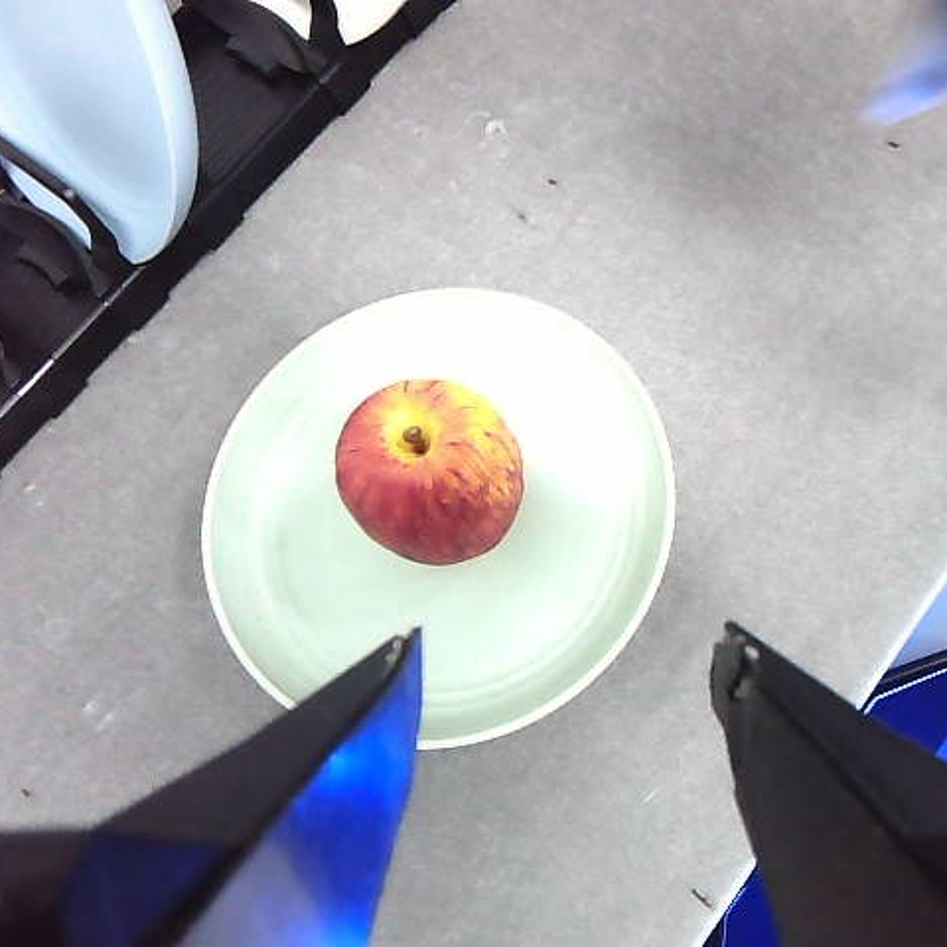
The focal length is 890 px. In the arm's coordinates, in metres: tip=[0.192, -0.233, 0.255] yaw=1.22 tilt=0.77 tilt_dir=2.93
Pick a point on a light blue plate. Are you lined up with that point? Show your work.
Light blue plate: at (72, 109)
Where the gripper would land if lowered vertically: (661, 795)
Offset right in the image ≈ -0.265 m
Offset up in the image ≈ 0.310 m
Image right, in the arm's axes = (cos(yaw), sin(yaw)) = (cos(1.22), sin(1.22)) = (0.344, 0.939)
Image up, in the arm's axes = (-sin(yaw), cos(yaw)) = (-0.939, 0.344)
Move = offset right · image right + offset up · image up = -0.265 · (0.344, 0.939) + 0.310 · (-0.939, 0.344) = (-0.382, -0.142) m
Goal = tip + move = (0.192, -0.233) + (-0.382, -0.142) = (-0.190, -0.375) m
Length of the move = √((-0.382)² + (-0.142)²) = 0.408 m
Lined up (within 0.02 m)? 0.408 ≥ 0.02, so no
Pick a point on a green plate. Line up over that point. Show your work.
Green plate: at (557, 612)
Where the gripper would land if lowered vertically: (661, 795)
Offset right in the image ≈ -0.040 m
Offset up in the image ≈ 0.072 m
Image right, in the arm's axes = (cos(yaw), sin(yaw)) = (cos(1.22), sin(1.22)) = (0.344, 0.939)
Image up, in the arm's axes = (-sin(yaw), cos(yaw)) = (-0.939, 0.344)
Move = offset right · image right + offset up · image up = -0.040 · (0.344, 0.939) + 0.072 · (-0.939, 0.344) = (-0.081, -0.013) m
Goal = tip + move = (0.192, -0.233) + (-0.081, -0.013) = (0.111, -0.246) m
Length of the move = √((-0.081)² + (-0.013)²) = 0.082 m
Already lined up (within 0.02 m)? 0.082 ≥ 0.02, so no
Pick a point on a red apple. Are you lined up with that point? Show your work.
Red apple: at (429, 468)
Where the gripper would land if lowered vertically: (661, 795)
Offset right in the image ≈ -0.069 m
Offset up in the image ≈ 0.099 m
Image right, in the arm's axes = (cos(yaw), sin(yaw)) = (cos(1.22), sin(1.22)) = (0.344, 0.939)
Image up, in the arm's axes = (-sin(yaw), cos(yaw)) = (-0.939, 0.344)
Move = offset right · image right + offset up · image up = -0.069 · (0.344, 0.939) + 0.099 · (-0.939, 0.344) = (-0.117, -0.031) m
Goal = tip + move = (0.192, -0.233) + (-0.117, -0.031) = (0.075, -0.264) m
Length of the move = √((-0.117)² + (-0.031)²) = 0.121 m
Lined up (within 0.02 m)? 0.121 ≥ 0.02, so no
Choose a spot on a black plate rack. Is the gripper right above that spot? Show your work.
Black plate rack: at (44, 358)
Where the gripper would land if lowered vertically: (661, 795)
Offset right in the image ≈ -0.283 m
Offset up in the image ≈ 0.199 m
Image right, in the arm's axes = (cos(yaw), sin(yaw)) = (cos(1.22), sin(1.22)) = (0.344, 0.939)
Image up, in the arm's axes = (-sin(yaw), cos(yaw)) = (-0.939, 0.344)
Move = offset right · image right + offset up · image up = -0.283 · (0.344, 0.939) + 0.199 · (-0.939, 0.344) = (-0.284, -0.197) m
Goal = tip + move = (0.192, -0.233) + (-0.284, -0.197) = (-0.092, -0.430) m
Length of the move = √((-0.284)² + (-0.197)²) = 0.346 m
Lined up (within 0.02 m)? 0.346 ≥ 0.02, so no
